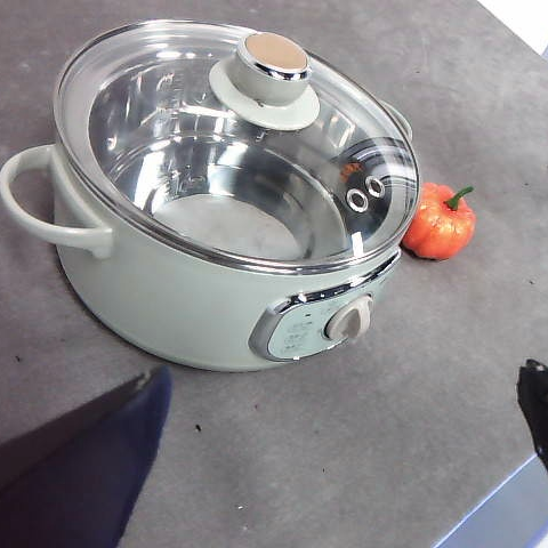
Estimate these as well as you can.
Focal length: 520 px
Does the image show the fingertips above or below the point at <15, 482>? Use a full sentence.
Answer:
In the image, the fingertips are above the point at <15, 482>.
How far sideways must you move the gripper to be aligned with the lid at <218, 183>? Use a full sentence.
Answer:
With respect to the gripper tips, the lateral displacement of the lid at <218, 183> is 0.117 metres left.
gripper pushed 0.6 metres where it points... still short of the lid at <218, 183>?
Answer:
No.
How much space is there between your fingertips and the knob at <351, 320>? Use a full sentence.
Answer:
The distance separating the knob at <351, 320> from the fingertips is 0.212 metres.
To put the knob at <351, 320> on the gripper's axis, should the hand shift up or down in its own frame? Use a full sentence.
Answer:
To aim directly at the knob at <351, 320>, the end effector must shift, in its own frame, down.
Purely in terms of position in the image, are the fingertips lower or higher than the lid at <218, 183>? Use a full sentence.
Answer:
The fingertips are lower in the image.
